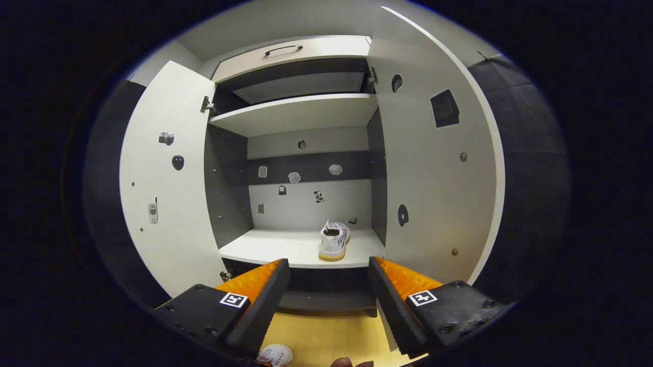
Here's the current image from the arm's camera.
Prompt: Tell me the distance from the camera to the spot at pixel (x=432, y=258). Report lengths in inches. Return JSON.
Response: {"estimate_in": 5.7}

Prompt: Report the depth value at the shoe cabinet located at (x=306, y=112). Report lengths in inches. Return JSON.
Response: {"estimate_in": 17.0}

Prompt: Could you estimate how far the spot at pixel (x=411, y=206) is from the camera? Report lengths in inches. Return JSON.
Response: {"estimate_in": 8.4}

Prompt: From where this photo was taken, how far away is the spot at pixel (x=229, y=271)? Report lengths in inches. Return JSON.
Response: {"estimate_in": 15.3}

Prompt: Distance, the shoe cabinet located at (x=306, y=112) to the spot at pixel (x=229, y=271)? Report lengths in inches. Return JSON.
Response: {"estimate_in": 24.0}

